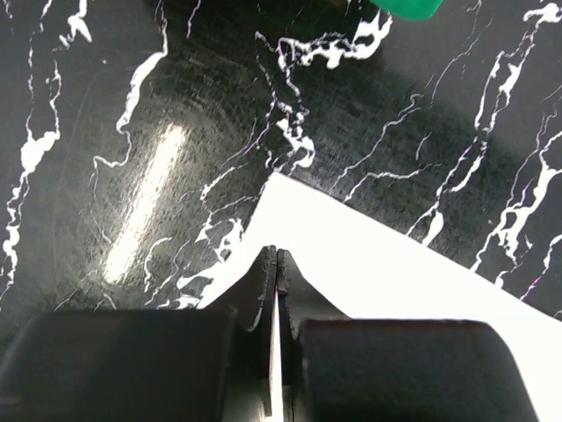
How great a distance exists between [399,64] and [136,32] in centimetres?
14.4

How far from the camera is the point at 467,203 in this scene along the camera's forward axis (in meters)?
0.22

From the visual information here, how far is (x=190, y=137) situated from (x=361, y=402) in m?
0.18

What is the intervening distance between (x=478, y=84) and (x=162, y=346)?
0.23m

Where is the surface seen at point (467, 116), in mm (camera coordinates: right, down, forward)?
(112, -59, 206)

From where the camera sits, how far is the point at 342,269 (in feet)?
0.74

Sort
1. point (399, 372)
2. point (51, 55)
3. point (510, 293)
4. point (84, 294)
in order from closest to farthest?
point (399, 372), point (51, 55), point (84, 294), point (510, 293)

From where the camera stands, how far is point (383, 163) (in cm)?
20.9

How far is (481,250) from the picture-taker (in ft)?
0.76

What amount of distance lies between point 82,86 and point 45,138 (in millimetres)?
36

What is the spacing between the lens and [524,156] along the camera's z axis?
0.711 feet

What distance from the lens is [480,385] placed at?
0.04 metres

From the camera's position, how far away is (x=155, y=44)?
7.04 inches

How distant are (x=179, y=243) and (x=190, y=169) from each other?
4.7 cm

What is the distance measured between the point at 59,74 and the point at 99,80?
0.02m

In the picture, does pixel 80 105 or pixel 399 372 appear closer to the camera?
pixel 399 372

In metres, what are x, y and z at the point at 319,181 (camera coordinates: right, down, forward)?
(0.022, -0.020, 0.208)

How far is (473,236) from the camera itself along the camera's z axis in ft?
0.75

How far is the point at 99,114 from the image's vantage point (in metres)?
0.18

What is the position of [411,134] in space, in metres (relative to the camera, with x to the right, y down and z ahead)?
(0.078, -0.048, 0.206)

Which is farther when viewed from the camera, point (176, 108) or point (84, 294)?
point (84, 294)

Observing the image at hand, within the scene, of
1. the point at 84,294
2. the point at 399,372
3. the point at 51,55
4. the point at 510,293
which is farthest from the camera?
the point at 510,293

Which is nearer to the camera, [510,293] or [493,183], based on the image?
[493,183]
